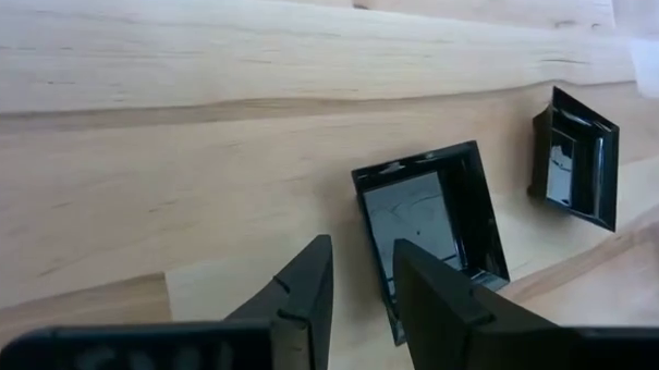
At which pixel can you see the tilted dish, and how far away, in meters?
[574, 157], 0.198 meters

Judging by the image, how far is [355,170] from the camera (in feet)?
0.42

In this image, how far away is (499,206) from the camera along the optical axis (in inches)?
6.74

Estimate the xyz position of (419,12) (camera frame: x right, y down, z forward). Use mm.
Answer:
(42, -79, 162)

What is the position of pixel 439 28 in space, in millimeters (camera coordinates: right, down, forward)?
(52, -74, 166)

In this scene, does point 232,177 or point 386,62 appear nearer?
point 232,177

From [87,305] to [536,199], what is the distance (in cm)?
19.8

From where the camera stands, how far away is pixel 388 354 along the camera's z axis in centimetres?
13.6

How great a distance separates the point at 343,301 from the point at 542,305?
11.7 centimetres

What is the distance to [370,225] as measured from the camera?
0.417 feet

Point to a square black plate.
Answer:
[430, 227]

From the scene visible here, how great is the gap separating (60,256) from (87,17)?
0.232 ft

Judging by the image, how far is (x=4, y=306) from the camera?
0.09 m

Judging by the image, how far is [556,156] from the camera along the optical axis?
0.612 feet

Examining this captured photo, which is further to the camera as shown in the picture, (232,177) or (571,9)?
(571,9)

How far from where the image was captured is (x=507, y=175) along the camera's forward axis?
6.92 inches

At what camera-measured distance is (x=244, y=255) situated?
0.385 feet

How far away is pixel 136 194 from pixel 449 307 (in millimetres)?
93

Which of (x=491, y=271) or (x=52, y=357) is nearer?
(x=52, y=357)
